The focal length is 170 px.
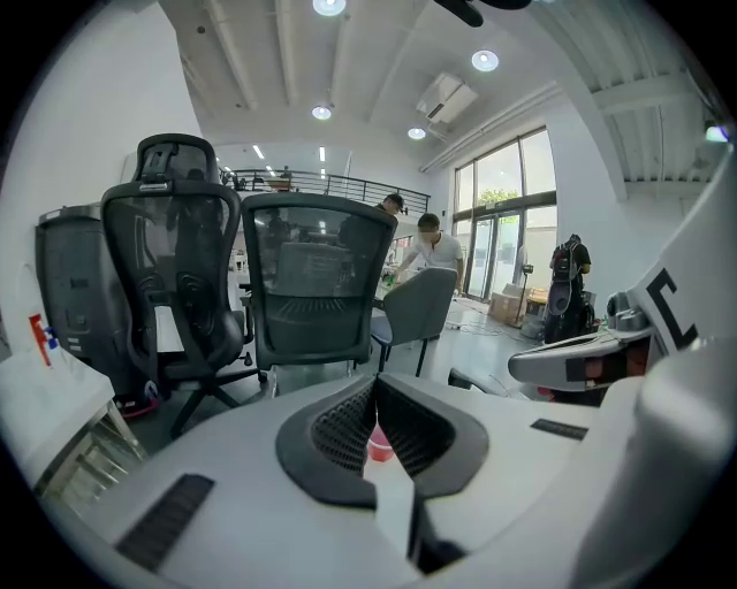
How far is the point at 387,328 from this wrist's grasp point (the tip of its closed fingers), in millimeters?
887

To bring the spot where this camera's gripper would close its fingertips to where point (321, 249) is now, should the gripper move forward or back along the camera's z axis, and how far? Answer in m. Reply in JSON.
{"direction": "forward", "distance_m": 0.412}

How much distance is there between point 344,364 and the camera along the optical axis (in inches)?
49.01

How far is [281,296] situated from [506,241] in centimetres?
490.4

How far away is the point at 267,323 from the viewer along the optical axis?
583 millimetres

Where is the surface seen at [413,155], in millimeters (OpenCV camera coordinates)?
(1491, -4550, 4876)

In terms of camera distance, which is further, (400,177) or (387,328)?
(400,177)

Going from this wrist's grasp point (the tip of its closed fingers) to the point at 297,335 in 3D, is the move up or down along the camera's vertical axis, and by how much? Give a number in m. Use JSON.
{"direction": "down", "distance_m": 0.111}

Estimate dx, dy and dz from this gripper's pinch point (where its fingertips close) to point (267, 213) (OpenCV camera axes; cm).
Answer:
(-28.6, -26.8, 30.5)

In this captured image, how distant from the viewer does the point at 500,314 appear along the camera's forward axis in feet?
9.52

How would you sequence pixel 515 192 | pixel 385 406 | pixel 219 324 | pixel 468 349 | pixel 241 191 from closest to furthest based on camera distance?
pixel 385 406 < pixel 219 324 < pixel 468 349 < pixel 515 192 < pixel 241 191

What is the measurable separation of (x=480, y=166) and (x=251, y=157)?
21.787 feet

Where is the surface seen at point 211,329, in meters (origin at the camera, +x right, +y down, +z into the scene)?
(-0.584, 0.142, 0.506)

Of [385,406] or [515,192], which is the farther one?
[515,192]

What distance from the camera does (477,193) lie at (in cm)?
413.5

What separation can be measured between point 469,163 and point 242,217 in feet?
20.66

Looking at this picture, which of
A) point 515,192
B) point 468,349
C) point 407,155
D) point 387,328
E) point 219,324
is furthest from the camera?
point 407,155

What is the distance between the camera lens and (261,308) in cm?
56.8

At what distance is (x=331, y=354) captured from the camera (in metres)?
0.63

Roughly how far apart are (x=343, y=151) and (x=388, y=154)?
1.43m

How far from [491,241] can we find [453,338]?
349.5 cm

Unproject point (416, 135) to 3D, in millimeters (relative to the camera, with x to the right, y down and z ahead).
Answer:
(1295, -4332, 3769)

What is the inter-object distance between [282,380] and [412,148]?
22.298ft

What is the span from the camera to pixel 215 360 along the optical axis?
482mm

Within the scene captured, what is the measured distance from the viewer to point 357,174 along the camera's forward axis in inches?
188.69

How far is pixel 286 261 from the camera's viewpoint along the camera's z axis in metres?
0.52

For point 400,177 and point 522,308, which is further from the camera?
point 400,177
